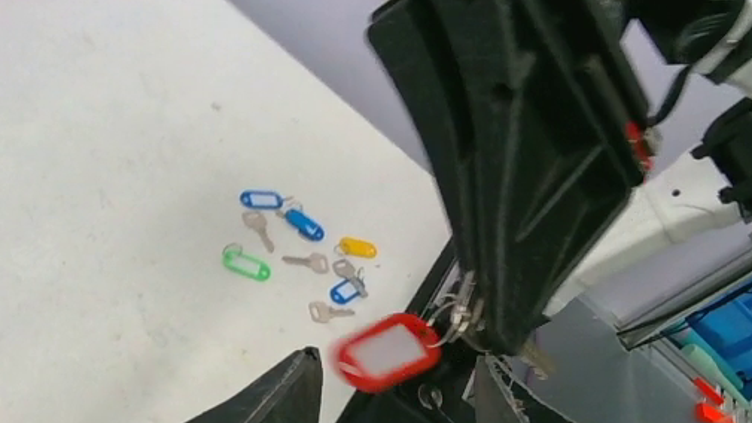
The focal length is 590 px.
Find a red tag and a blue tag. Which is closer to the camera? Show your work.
Red tag: pixel (392, 350), depth ~ 19.8 cm
Blue tag: pixel (295, 216), depth ~ 64.8 cm
Depths: 19.8 < 64.8
Closer: red tag
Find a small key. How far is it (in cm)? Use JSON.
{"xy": [316, 261], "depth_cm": 63.8}
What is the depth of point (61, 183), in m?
0.518
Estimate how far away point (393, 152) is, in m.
0.821
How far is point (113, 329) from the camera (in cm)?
47.9
